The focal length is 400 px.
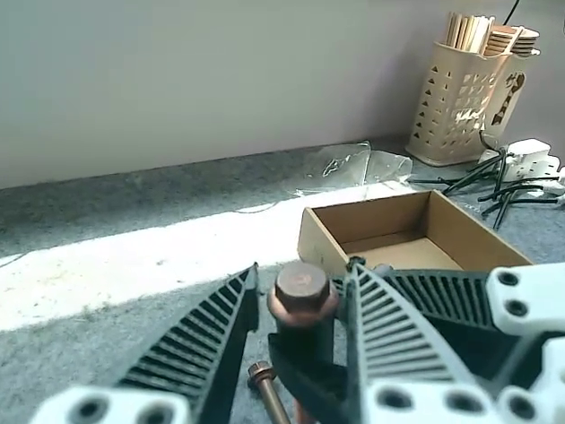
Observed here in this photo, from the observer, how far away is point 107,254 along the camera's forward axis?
0.36 meters

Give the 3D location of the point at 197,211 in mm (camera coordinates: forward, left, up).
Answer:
(432, 91, 1)

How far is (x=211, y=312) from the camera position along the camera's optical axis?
0.11m

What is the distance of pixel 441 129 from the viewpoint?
56.8cm

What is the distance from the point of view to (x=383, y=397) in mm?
71

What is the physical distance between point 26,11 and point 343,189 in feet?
1.21

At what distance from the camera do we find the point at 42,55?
386mm

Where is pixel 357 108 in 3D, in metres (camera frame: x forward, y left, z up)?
(0.609, -0.113, 0.155)

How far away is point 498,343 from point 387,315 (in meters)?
0.04

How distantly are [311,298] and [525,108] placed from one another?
815mm

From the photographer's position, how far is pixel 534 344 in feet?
0.35

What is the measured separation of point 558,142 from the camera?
0.88 m

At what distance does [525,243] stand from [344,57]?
12.59 inches

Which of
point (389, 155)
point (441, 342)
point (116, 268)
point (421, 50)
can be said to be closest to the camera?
point (441, 342)

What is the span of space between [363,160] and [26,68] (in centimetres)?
37.6

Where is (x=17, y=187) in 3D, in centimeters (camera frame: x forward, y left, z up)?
(43.2, 28.3, 2.6)

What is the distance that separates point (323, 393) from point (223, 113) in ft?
1.46

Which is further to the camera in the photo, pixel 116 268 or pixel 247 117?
pixel 247 117

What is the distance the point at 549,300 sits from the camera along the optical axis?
0.11 m

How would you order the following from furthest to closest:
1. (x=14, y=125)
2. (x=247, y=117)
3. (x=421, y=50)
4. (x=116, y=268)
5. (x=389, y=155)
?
(x=421, y=50) → (x=247, y=117) → (x=389, y=155) → (x=14, y=125) → (x=116, y=268)

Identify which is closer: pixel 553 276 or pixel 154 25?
pixel 553 276

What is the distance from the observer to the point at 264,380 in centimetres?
25.9

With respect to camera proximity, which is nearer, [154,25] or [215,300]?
[215,300]
